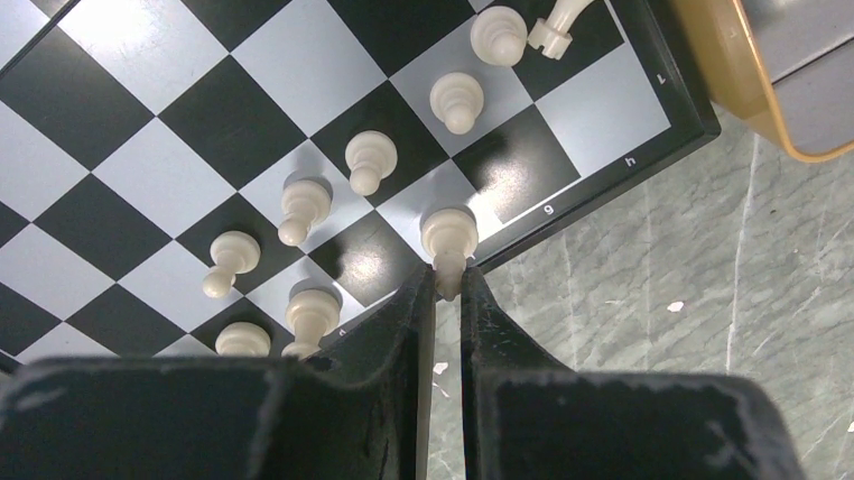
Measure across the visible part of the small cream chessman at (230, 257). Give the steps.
True size: about 2.1 cm
Edges: (203, 284), (251, 237)
Apparent size = sqrt((251 - 203)^2 + (284 - 237)^2) = 67 px
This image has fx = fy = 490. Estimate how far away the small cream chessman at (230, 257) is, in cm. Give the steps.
Distance = focal length * true size / apparent size = 490 * 2.1 / 67 = 15.4 cm
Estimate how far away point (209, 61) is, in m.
0.137
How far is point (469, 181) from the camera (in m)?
0.162
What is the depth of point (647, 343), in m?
0.231
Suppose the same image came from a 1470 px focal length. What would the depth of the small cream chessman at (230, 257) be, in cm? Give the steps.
Distance = focal length * true size / apparent size = 1470 * 2.1 / 67 = 46.1 cm
